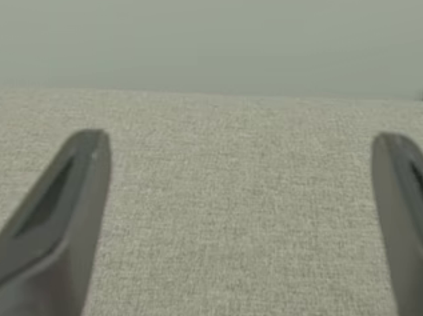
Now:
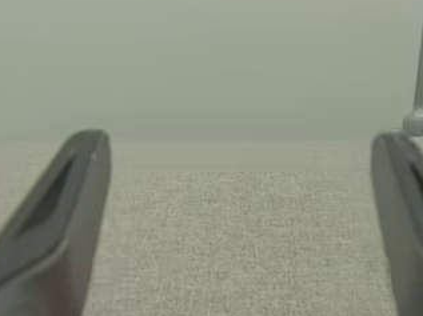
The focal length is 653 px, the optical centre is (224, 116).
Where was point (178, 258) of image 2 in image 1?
[193, 211]
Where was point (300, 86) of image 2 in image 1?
[322, 47]
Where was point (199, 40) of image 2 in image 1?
out of view
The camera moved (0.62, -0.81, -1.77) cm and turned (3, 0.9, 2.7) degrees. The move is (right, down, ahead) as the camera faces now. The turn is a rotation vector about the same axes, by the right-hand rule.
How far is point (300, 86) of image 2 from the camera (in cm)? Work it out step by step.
Same point in image 1: (322, 47)
Lens distortion: small
Without the rotation = (322, 47) rotated by (-3, -0.9, -2.7) degrees = (309, 77)
Parallax in x = 309 - 300 = 9 px, too small to triangulate
Estimated depth ≈ 73.1 cm
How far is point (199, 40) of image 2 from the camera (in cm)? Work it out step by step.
Same point in image 1: out of view, so can't triangulate
Estimated depth ≈ 70.8 cm
